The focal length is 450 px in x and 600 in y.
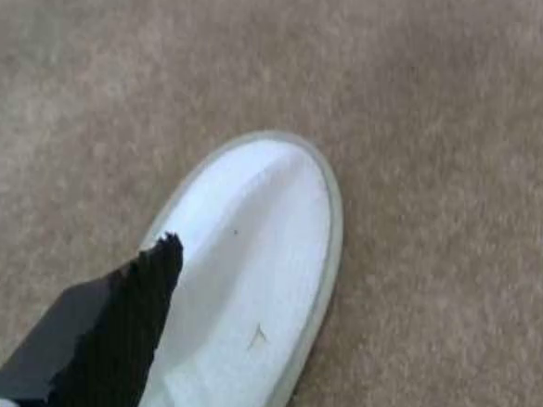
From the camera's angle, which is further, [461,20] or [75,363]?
[461,20]

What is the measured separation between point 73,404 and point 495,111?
12.85 inches

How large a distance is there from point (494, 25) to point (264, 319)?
0.959ft

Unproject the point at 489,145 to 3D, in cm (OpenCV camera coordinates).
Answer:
(15.6, -3.2, 30.7)

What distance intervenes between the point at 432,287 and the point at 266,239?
0.331ft

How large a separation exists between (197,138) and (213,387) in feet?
0.574

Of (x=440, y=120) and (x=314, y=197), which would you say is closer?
(x=314, y=197)

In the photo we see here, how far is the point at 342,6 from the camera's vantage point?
1.390ft

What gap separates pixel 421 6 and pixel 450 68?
7.5cm

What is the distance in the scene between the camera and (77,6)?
0.487m

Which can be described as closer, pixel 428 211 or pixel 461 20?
pixel 428 211

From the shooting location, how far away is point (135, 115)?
1.262ft

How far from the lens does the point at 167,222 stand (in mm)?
289

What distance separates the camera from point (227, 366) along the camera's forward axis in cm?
22.5

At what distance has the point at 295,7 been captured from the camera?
43.4 centimetres

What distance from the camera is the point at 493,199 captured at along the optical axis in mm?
283

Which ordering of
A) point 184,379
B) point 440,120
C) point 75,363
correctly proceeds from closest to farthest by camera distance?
point 75,363
point 184,379
point 440,120

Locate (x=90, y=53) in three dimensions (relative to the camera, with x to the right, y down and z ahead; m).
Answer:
(-0.160, -0.100, 0.441)

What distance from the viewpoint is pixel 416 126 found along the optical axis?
1.073 ft

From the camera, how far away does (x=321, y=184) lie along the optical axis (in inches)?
10.95

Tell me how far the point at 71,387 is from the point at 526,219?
0.279m

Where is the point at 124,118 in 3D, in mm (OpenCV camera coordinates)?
(-115, -50, 385)

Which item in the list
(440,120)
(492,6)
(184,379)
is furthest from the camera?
(492,6)
